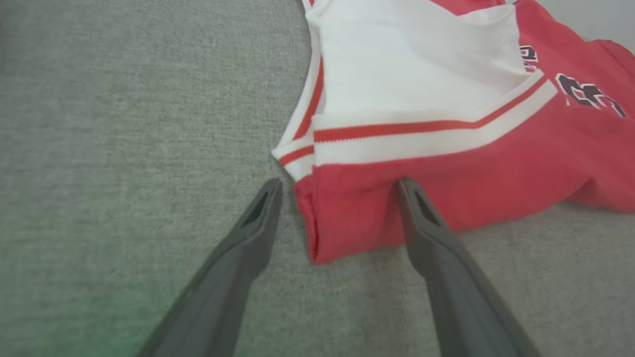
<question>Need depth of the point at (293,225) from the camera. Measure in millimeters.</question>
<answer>That's 98mm.</answer>
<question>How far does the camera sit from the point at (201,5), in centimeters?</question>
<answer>Somewhere near 14.4cm.</answer>
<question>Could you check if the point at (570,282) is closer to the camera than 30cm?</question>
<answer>yes</answer>
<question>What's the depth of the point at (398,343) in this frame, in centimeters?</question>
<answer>Its depth is about 8.8cm.</answer>
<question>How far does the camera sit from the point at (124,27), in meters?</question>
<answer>Depth: 0.122m.</answer>
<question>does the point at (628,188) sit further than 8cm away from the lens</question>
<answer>yes</answer>
